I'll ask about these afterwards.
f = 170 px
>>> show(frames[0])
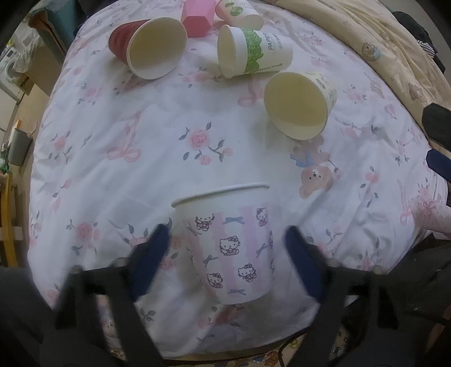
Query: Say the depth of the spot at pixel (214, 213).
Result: The camera is separated from the spot at pixel (214, 213) by 9.2 cm.
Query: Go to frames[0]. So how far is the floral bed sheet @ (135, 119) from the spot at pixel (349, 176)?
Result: The real-world distance between the floral bed sheet @ (135, 119) and the spot at pixel (349, 176) is approximately 25.7 cm.
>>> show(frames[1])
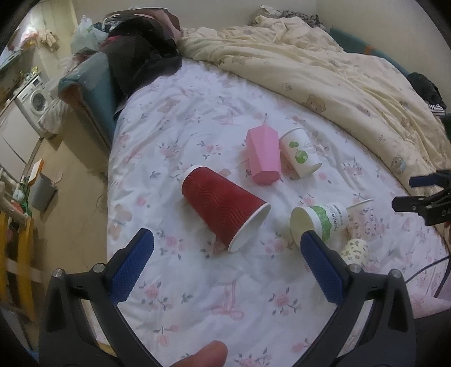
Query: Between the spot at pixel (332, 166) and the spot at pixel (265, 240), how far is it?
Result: Between the spot at pixel (265, 240) and the spot at pixel (332, 166), the distance is 23.1 cm.
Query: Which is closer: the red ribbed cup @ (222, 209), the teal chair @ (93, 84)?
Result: Of the red ribbed cup @ (222, 209) and the teal chair @ (93, 84), the shallower in depth is the red ribbed cup.
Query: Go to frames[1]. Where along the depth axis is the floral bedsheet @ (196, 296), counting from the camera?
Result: The floral bedsheet @ (196, 296) sits 21.3 cm from the camera.
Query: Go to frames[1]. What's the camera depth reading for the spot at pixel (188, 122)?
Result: The estimated depth of the spot at pixel (188, 122) from the camera is 39.5 cm.
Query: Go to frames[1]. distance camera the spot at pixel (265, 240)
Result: The camera sees the spot at pixel (265, 240) at a depth of 26.3 cm.
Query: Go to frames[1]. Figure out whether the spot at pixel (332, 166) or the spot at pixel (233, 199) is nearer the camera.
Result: Comparing how far the spot at pixel (233, 199) and the spot at pixel (332, 166) are from the camera, the nearer is the spot at pixel (233, 199).
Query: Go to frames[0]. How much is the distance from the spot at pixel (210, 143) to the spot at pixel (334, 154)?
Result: In the real scene, the spot at pixel (210, 143) and the spot at pixel (334, 154) are separated by 14.3 cm, point to point.
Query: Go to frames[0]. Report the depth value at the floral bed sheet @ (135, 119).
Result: The estimated depth of the floral bed sheet @ (135, 119) from the camera is 17.1 cm.
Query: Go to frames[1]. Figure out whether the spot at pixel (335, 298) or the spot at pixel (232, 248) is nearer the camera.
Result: Between the spot at pixel (232, 248) and the spot at pixel (335, 298), the one more in the foreground is the spot at pixel (335, 298).
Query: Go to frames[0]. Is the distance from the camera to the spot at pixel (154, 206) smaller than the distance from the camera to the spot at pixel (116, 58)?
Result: yes
